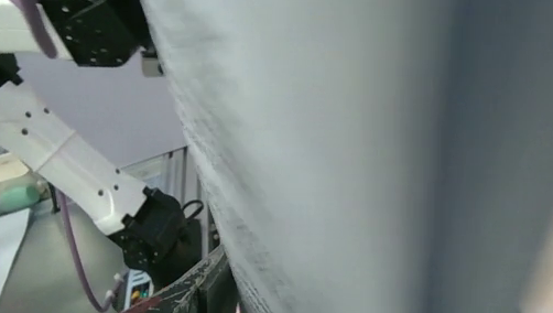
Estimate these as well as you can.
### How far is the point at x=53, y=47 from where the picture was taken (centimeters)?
38.6 centimeters.

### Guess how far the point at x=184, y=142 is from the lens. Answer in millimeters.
939 millimeters.

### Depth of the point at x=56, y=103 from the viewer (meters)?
0.851 meters.

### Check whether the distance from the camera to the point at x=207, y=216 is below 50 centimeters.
No.

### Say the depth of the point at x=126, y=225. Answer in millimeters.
582 millimeters.

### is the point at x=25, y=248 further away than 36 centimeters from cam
Yes.

